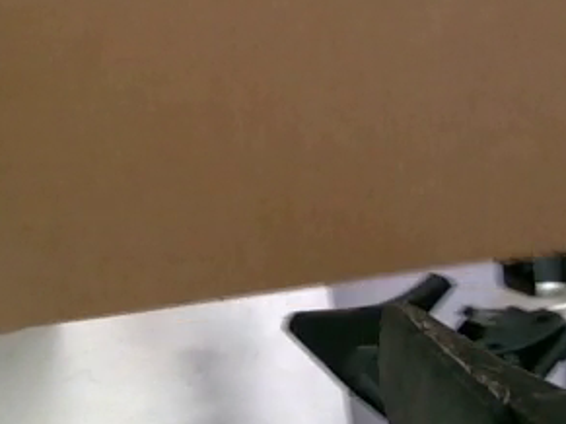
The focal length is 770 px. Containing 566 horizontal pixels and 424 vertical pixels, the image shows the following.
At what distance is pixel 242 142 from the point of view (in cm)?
22.3

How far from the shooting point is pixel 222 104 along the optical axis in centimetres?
22.5

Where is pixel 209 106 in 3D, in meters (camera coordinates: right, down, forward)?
(-0.022, -0.031, 0.227)

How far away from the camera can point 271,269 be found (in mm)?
222

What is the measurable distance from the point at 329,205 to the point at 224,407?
35.9 centimetres

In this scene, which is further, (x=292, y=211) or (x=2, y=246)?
(x=2, y=246)

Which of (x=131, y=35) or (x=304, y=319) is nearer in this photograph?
(x=131, y=35)

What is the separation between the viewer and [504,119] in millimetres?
202

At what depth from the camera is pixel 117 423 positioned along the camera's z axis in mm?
412

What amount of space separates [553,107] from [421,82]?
33 millimetres

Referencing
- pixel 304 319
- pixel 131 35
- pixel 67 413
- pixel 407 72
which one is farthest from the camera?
pixel 304 319

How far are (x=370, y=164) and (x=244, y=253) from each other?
0.045 m

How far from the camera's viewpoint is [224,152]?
0.739ft

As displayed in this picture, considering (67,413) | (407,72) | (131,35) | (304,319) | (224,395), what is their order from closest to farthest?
(407,72), (131,35), (67,413), (304,319), (224,395)

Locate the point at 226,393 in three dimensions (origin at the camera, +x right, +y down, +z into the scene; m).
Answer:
(-0.041, 0.132, 0.549)

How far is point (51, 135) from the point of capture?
0.244m

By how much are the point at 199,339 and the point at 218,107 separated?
322 mm

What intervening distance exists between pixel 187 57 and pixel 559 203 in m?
0.111

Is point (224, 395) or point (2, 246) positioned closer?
point (2, 246)

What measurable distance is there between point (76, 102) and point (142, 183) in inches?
1.41

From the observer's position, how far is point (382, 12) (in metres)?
0.212

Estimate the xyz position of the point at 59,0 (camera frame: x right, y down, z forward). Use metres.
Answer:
(-0.073, -0.069, 0.243)

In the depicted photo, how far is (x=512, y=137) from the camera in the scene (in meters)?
0.201
